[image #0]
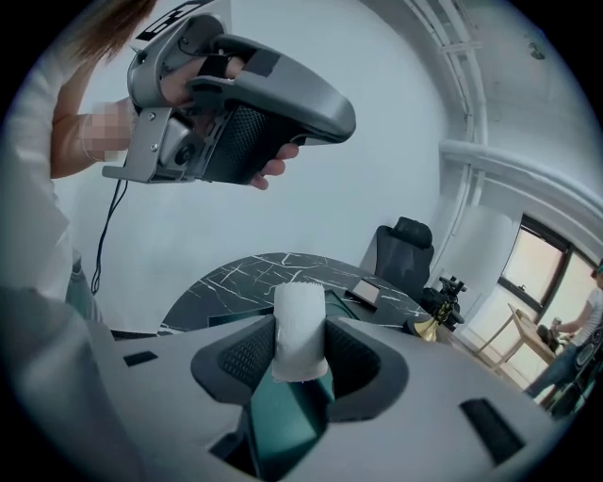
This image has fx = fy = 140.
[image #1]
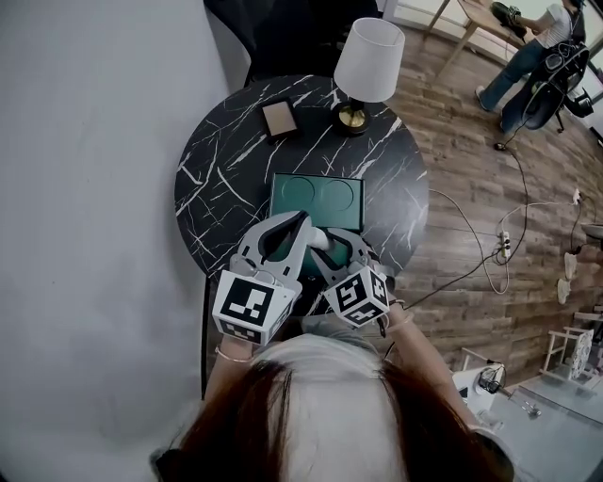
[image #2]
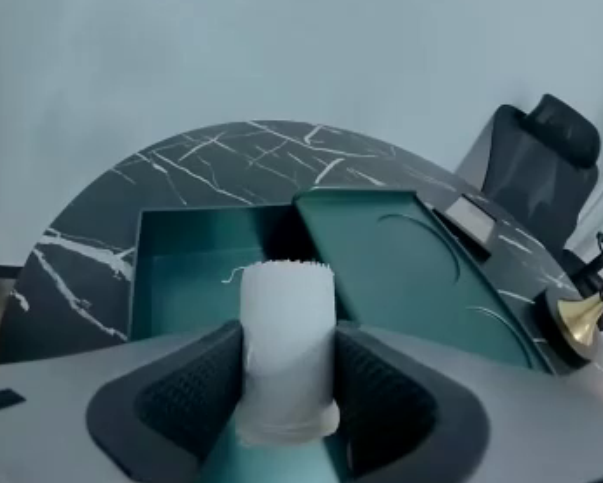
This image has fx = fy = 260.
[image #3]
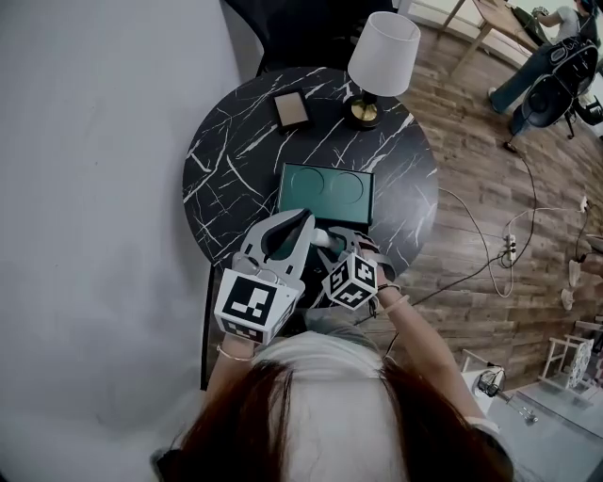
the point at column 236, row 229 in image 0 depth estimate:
588mm
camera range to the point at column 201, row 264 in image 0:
567mm
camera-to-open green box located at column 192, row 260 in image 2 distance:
223mm
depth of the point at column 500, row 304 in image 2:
196mm
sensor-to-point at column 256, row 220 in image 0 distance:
617mm
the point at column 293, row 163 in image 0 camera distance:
584mm
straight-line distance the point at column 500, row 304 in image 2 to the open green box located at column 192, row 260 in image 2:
268mm
